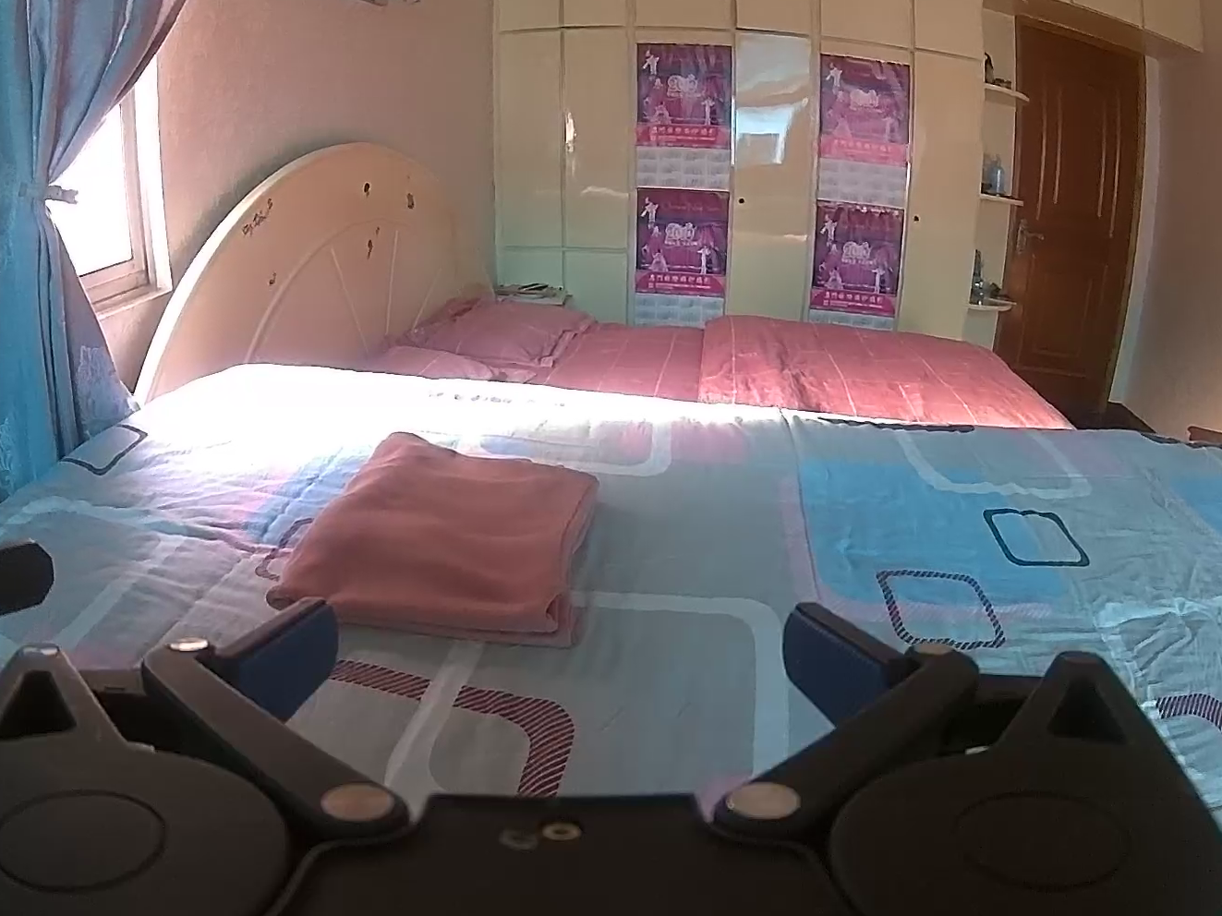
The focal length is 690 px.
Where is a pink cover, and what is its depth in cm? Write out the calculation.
Position in the image: (442, 543)
Opposite edges: (317, 517), (571, 559)
Span in the image = √((571 - 317)² + (559 - 517)²) = 257 px
Real span ≈ 21.2 cm
Distance = focal length · real span / span in the image = 690 · 21.2 / 257 = 56.9 cm
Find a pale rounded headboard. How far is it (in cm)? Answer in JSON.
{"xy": [345, 247], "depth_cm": 158.0}
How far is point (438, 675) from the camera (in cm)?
44.3
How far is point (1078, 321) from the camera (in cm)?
274.0
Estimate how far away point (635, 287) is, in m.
2.762
